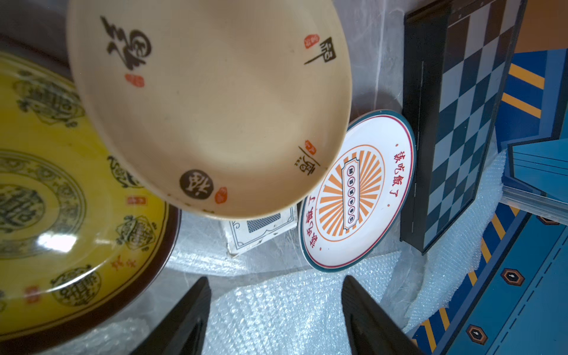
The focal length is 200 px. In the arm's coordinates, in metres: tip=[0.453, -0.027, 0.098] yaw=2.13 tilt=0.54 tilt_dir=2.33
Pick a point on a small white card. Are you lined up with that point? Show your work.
Small white card: pixel (247, 234)
Spot straight below the gripper: (236, 221)
Gap right in the picture ≈ 0.008 m
Gap up in the picture ≈ -0.013 m
Picture right, in the arm's axes = (cos(yaw), sin(yaw)) = (cos(2.13), sin(2.13)) = (-0.531, 0.848)
Picture up, in the arm's axes = (-sin(yaw), cos(yaw)) = (-0.848, -0.531)
Move = gap right × picture right + gap up × picture up = 0.008 × (-0.531, 0.848) + (-0.013) × (-0.848, -0.531) = (0.007, 0.014) m
Target = tip + move = (0.453, -0.027) + (0.007, 0.014) = (0.460, -0.013) m
Length of the move = √(0.007² + 0.014²) = 0.016 m
Lined up (within 0.02 m)? 0.016 < 0.02, so yes
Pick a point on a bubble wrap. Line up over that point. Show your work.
Bubble wrap: pixel (281, 316)
Spot straight below the gripper: (236, 221)
Gap right in the picture ≈ 0.053 m
Gap up in the picture ≈ -0.157 m
Picture right, in the arm's axes = (cos(yaw), sin(yaw)) = (cos(2.13), sin(2.13)) = (-0.531, 0.848)
Picture up, in the arm's axes = (-sin(yaw), cos(yaw)) = (-0.848, -0.531)
Move = gap right × picture right + gap up × picture up = 0.053 × (-0.531, 0.848) + (-0.157) × (-0.848, -0.531) = (0.105, 0.128) m
Target = tip + move = (0.453, -0.027) + (0.105, 0.128) = (0.558, 0.101) m
Length of the move = √(0.105² + 0.128²) = 0.166 m
Lined up to begin with (within 0.02 m)? 0.166 ≥ 0.02, so no
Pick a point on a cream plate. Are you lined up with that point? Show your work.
Cream plate: pixel (214, 85)
Spot straight below the gripper: (236, 221)
Gap right in the picture ≈ -0.003 m
Gap up in the picture ≈ 0.086 m
Picture right, in the arm's axes = (cos(yaw), sin(yaw)) = (cos(2.13), sin(2.13)) = (-0.531, 0.848)
Picture up, in the arm's axes = (-sin(yaw), cos(yaw)) = (-0.848, -0.531)
Move = gap right × picture right + gap up × picture up = -0.003 × (-0.531, 0.848) + 0.086 × (-0.848, -0.531) = (-0.071, -0.048) m
Target = tip + move = (0.453, -0.027) + (-0.071, -0.048) = (0.382, -0.075) m
Length of the move = √((-0.071)² + (-0.048)²) = 0.086 m
Lined up (within 0.02 m)? 0.086 ≥ 0.02, so no
